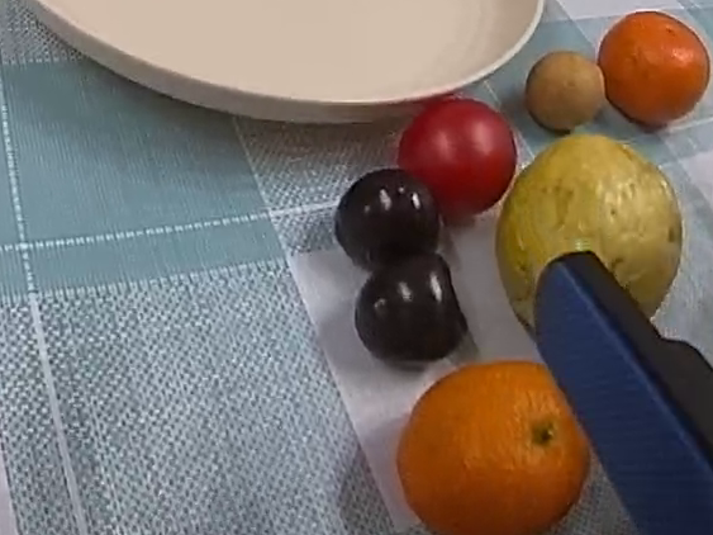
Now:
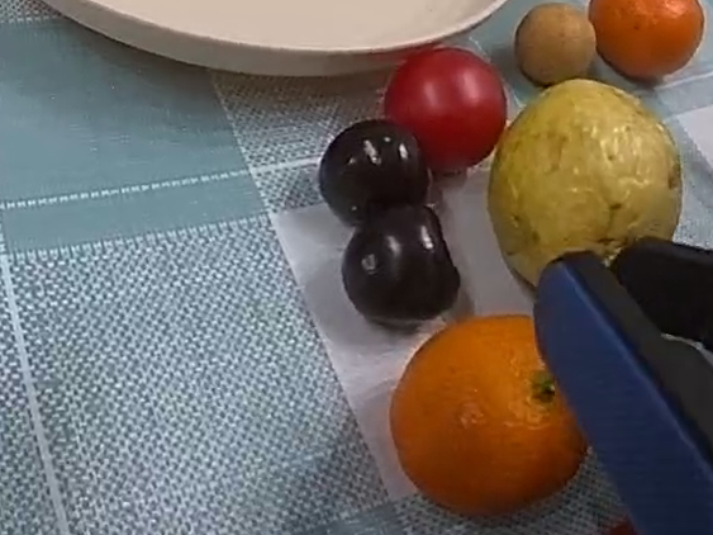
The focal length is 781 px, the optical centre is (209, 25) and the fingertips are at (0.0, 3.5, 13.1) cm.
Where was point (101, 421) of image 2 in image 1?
[125, 454]
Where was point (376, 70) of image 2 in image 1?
[392, 119]
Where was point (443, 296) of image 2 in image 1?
[451, 340]
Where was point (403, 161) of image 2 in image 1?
[416, 210]
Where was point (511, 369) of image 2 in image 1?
[513, 414]
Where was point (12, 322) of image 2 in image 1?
[40, 358]
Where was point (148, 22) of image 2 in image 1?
[171, 68]
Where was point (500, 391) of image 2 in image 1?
[502, 434]
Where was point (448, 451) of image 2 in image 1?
[451, 487]
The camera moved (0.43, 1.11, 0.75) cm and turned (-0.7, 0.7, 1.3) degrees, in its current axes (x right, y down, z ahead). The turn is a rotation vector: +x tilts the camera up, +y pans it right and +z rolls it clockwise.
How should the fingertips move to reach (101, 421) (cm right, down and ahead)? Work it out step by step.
Same point in image 1: (125, 454)
Lens distortion: large, but it mostly cancels out here
Corrected for the turn = (125, 454) rotated by (0.7, -0.7, -1.3) degrees = (126, 444)
Parallax in x = 126 - 101 = 25 px
Pixels from centre = 126 - 209 = -83 px
Depth = (focal length · move right - pixels from centre · move ahead) / parallax = (781 · 0.43 - (-83) · 0.75) / 25 = (335.83 - (-62.25)) / 25 = 398.08 / 25 = 15.9 cm
Right of the camera ≈ -2.4 cm
Down from the camera ≈ 8.9 cm
Offset = (right, down, depth) - fingertips = (-2.4, 8.9, 15.9) - (0.0, 3.5, 13.1) = (-2.4, 5.4, 2.8) cm
Between the fingers? no
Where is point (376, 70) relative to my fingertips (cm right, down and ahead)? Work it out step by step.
Same point in image 1: (392, 119)
Lens distortion: small
Corrected for the turn = (392, 119) rotated by (0.7, -0.7, -1.3) degrees = (384, 105)
Parallax in y = 105 - 70 = 35 px
Pixels from centre = 105 - 25 = 80 px
Depth = (focal length · move down - pixels from centre · move ahead) / parallax = (781 · 1.11 - 80 · 0.75) / 35 = (866.91 - 60) / 35 = 806.91 / 35 = 23.1 cm
Right of the camera = (x - centre x) · depth / focal length = (376 - 209) · 23.1 / 781 = 4.9 cm
Down from the camera = (y - centre y) · depth / focal length = (70 - 25) · 23.1 / 781 = 1.3 cm
Offset = (right, down, depth) - fingertips = (4.9, 1.3, 23.1) - (0.0, 3.5, 13.1) = (4.9, -2.2, 10.0) cm
Between the fingers? no
